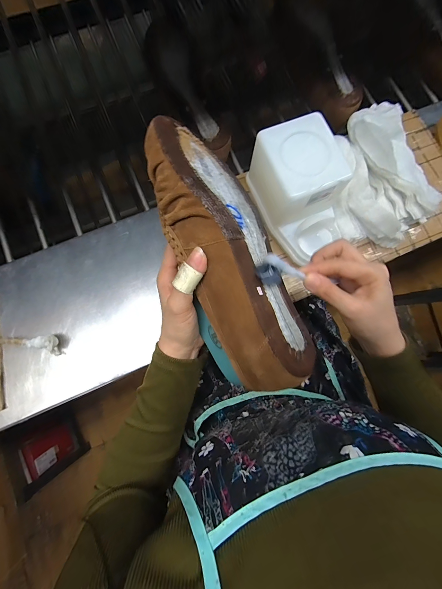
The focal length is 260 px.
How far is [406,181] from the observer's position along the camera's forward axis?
40.0 cm

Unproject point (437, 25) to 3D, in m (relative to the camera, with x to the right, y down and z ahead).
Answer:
(0.421, -0.524, 0.507)

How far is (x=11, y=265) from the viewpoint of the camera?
0.41 m

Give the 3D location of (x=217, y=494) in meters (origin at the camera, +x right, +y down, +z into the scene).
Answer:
(-0.003, 0.143, 0.186)

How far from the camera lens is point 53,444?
0.92 metres

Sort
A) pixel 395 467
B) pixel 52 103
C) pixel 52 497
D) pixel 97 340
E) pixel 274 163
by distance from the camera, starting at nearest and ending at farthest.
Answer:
pixel 395 467, pixel 274 163, pixel 97 340, pixel 52 103, pixel 52 497

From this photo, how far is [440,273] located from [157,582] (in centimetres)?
161.5

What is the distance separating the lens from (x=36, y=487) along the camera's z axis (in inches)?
31.78

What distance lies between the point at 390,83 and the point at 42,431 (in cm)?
138.3

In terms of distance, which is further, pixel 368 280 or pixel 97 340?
pixel 97 340

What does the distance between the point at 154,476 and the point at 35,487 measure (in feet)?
2.66

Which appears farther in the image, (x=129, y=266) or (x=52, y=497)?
(x=52, y=497)

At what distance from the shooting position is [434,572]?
130 mm

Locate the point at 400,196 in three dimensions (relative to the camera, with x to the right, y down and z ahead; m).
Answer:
(0.281, -0.154, 0.408)

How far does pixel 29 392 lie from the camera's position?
0.38 meters

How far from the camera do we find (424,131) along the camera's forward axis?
1.545 ft

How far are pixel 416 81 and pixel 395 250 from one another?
0.41 m

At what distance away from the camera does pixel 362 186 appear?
1.301 feet

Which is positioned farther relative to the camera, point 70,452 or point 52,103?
point 70,452

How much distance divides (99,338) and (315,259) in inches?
12.70

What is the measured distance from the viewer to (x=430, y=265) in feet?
4.29

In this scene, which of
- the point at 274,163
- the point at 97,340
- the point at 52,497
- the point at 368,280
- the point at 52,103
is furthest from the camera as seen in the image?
the point at 52,497

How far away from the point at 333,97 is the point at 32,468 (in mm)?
1245
